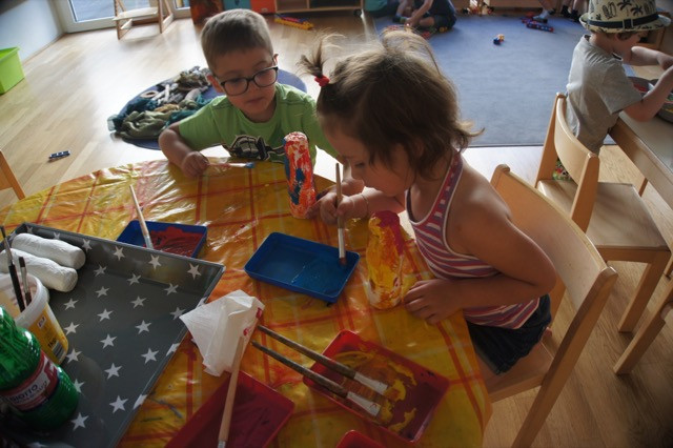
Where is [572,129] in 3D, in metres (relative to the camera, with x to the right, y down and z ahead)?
(0.83, -0.33, 1.63)

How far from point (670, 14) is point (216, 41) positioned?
3.51m

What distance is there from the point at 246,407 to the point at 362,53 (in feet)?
1.89

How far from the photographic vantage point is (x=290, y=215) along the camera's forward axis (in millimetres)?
953

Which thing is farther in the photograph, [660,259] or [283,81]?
[283,81]

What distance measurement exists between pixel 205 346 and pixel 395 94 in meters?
0.47

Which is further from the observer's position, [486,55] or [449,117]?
[486,55]

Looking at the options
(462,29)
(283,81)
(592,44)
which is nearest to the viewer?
(592,44)

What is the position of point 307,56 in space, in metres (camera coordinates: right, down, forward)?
(-0.05, -0.30, 0.81)

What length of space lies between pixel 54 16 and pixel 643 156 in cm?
507

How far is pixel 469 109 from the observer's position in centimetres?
293

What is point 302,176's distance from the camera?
917 millimetres

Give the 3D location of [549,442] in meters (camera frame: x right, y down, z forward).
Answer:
(0.58, 0.59, 1.25)

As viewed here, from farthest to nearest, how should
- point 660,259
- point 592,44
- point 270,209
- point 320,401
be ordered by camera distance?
point 592,44 > point 660,259 > point 270,209 > point 320,401

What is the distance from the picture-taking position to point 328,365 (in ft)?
2.04

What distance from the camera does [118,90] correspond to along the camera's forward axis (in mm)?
3420

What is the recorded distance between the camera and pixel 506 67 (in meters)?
3.45

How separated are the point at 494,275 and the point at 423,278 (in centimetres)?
14

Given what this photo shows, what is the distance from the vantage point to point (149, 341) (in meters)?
0.71

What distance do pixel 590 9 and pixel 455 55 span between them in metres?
2.17

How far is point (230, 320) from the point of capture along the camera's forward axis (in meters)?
0.66

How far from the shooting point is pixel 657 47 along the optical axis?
353 cm

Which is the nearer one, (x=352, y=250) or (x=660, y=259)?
(x=352, y=250)
